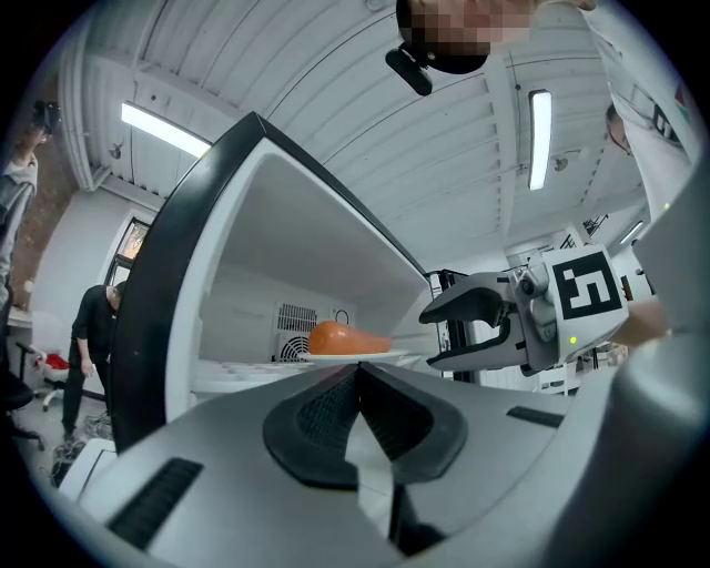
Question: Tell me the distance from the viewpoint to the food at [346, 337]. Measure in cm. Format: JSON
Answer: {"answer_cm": 15.5}

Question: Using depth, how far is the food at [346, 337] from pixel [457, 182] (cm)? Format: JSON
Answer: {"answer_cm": 226.2}

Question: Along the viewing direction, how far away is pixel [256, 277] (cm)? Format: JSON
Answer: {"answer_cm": 25.2}

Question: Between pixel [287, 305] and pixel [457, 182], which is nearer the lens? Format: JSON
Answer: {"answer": "pixel [287, 305]"}

